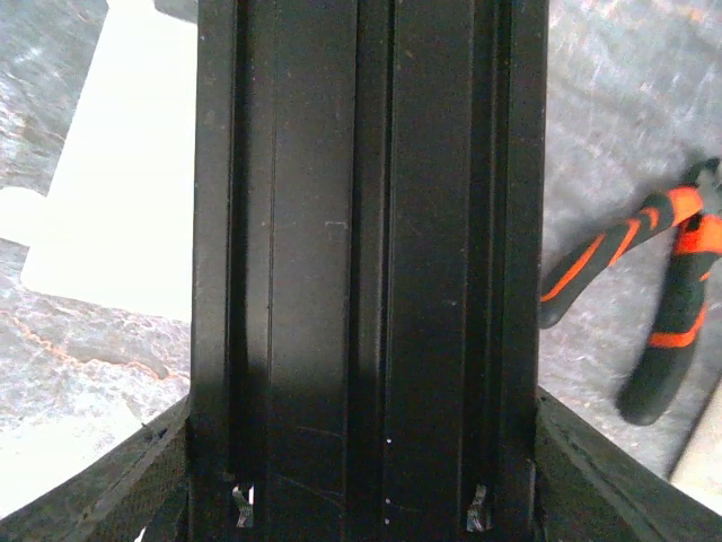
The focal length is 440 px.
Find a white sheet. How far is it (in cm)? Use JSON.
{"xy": [124, 203], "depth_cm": 18.1}
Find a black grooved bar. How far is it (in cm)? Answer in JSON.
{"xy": [361, 226], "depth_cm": 8.0}
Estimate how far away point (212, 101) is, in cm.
8.2
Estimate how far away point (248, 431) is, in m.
0.08
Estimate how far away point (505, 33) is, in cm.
8.0
